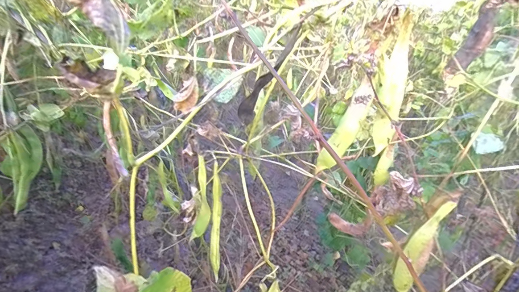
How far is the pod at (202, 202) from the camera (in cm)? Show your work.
Endpoints: (201, 155), (193, 239)
Actual size: about 10.4 cm
Size in pixels = sqrt((201 - 193)^2 + (239 - 155)^2) = 84 px
Focal length: about 300 px
Distance from the camera = focal length * actual size / size in pixels = 300 * 10.4 / 84 = 37.1 cm
